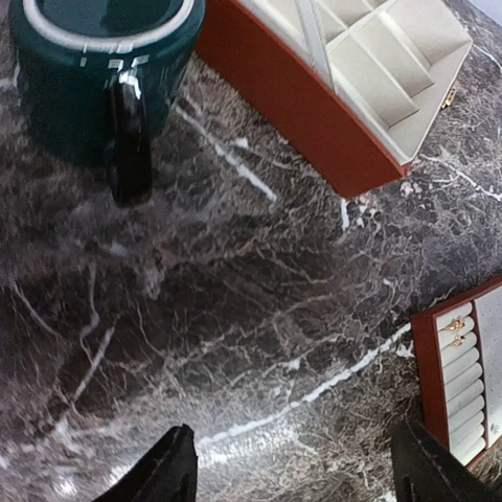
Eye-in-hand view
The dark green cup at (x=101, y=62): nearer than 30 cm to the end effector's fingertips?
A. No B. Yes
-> B. Yes
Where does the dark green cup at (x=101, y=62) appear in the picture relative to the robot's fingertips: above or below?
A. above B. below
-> A. above
